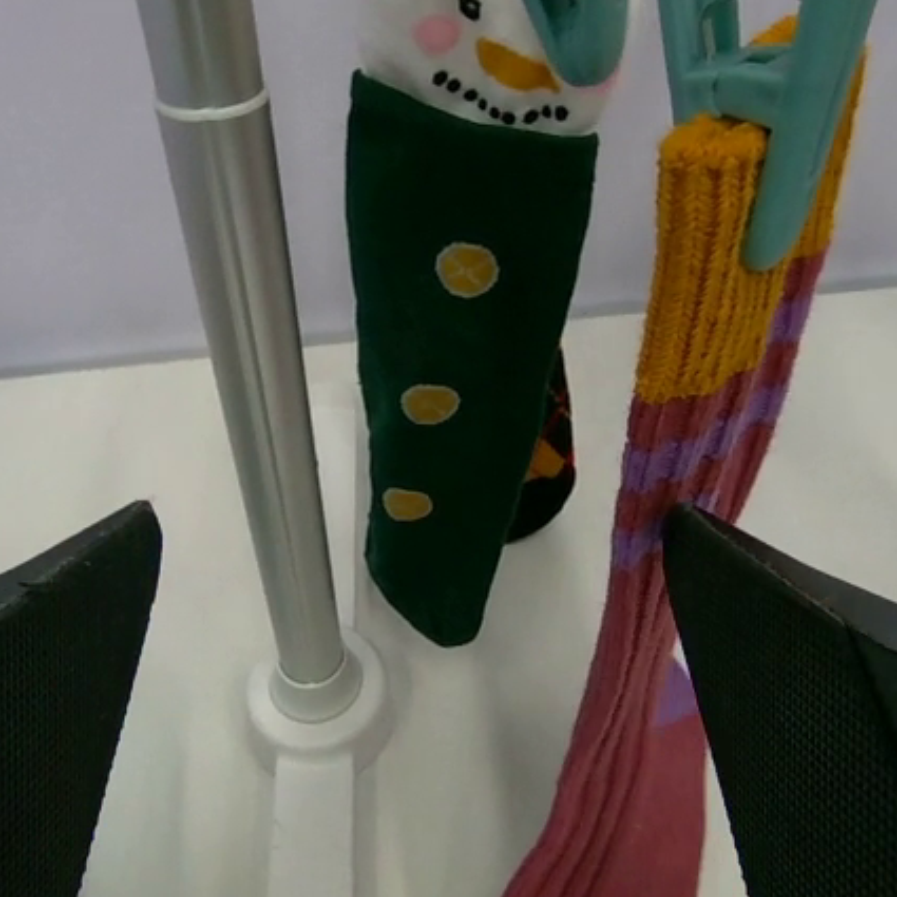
Question: Tool tip moves 260 mm along its heading. Still short of the sock @ (x=551, y=473) afterwards? (Y/N)
Answer: N

Question: Can you confirm the sock @ (x=551, y=473) lies to the right of the end effector? (Y/N)
Answer: Y

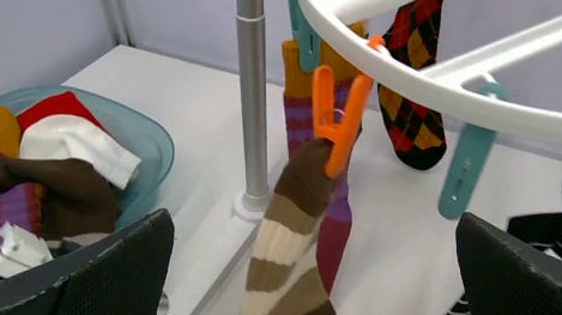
Question: Tool tip moves 200 mm along its heading. Still short of the diamond-pattern sock @ (x=412, y=126) afterwards? (Y/N)
Answer: Y

Question: Can you confirm the brown-and-cream banded sock @ (x=288, y=302) lies to the right of the end effector? (Y/N)
Answer: N

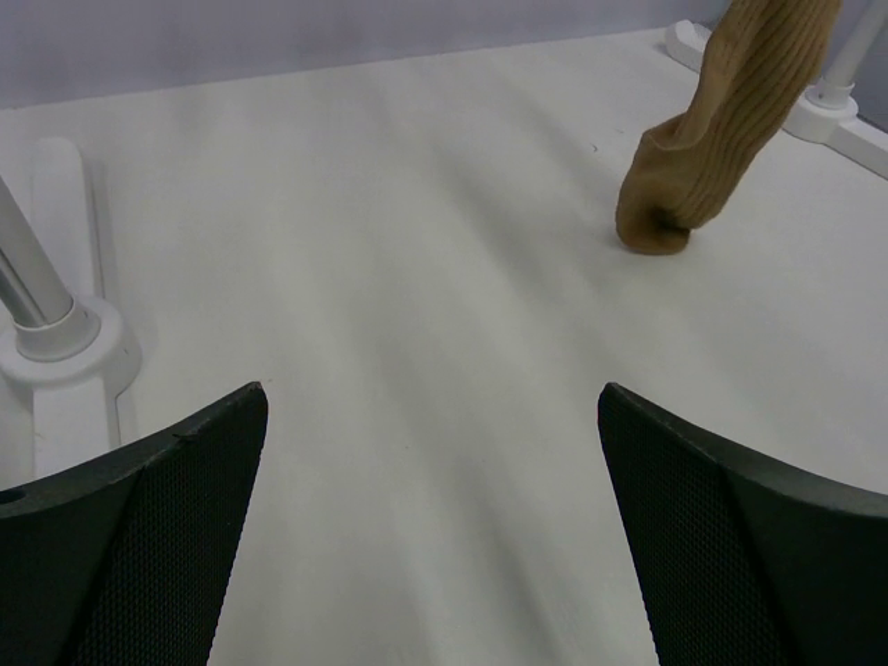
Question: Tool tip moves 390 mm along its heading. Still short of the brown sock @ (x=766, y=49) afterwards? (Y/N)
Answer: N

Question: Can you confirm the brown sock @ (x=766, y=49) lies to the right of the end effector? (Y/N)
Answer: Y

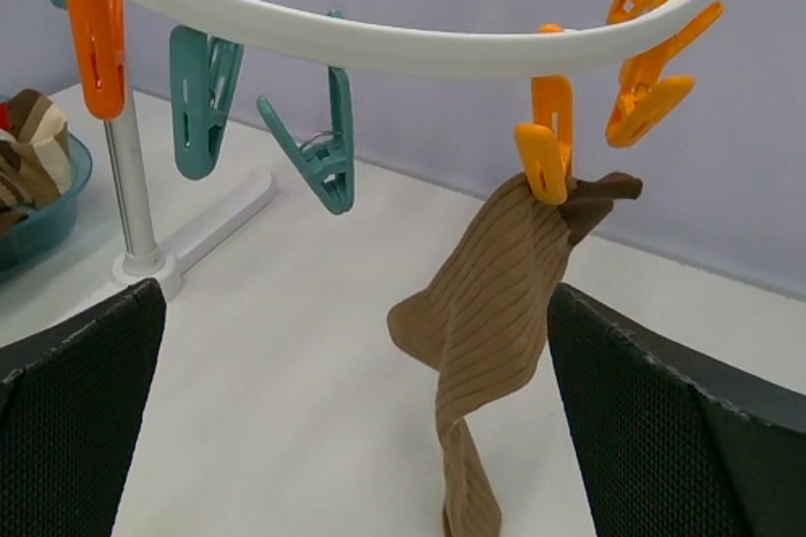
Question: Tool tip moves 100 mm along its heading. Still short of the brown sock @ (x=476, y=325) afterwards? (Y/N)
Answer: N

Question: Can you confirm the teal clip @ (x=203, y=62) lies to the right of the end effector? (Y/N)
Answer: N

